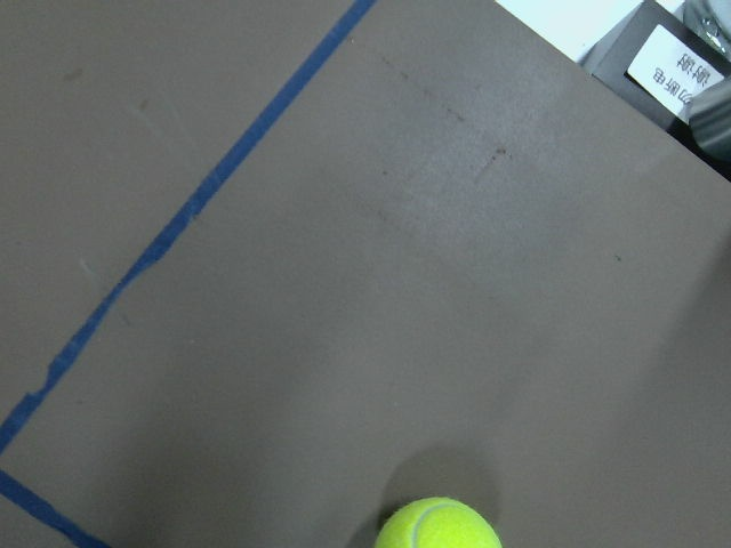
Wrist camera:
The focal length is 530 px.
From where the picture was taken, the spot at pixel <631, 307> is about 33 centimeters away.
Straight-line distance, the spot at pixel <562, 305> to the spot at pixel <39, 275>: 31 centimeters.
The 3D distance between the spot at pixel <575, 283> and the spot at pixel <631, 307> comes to 4 centimeters.
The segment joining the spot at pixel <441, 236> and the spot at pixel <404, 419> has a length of 11 centimeters.
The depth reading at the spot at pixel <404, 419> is 31 centimeters.
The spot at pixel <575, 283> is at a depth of 33 centimeters.
